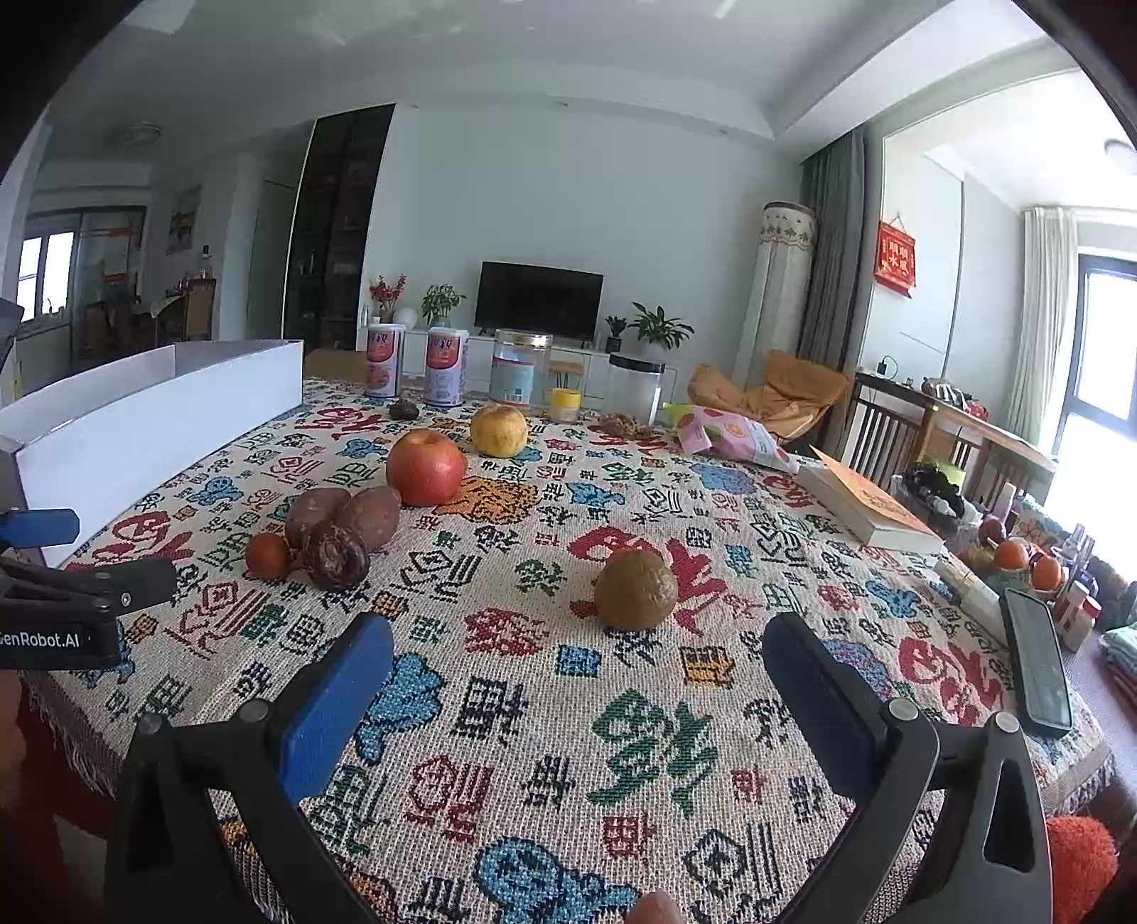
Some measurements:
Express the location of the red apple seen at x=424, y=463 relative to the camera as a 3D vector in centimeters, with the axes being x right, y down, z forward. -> (-11.9, -2.0, 33.3)
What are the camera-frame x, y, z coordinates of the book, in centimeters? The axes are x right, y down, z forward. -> (34.4, 3.0, 42.6)
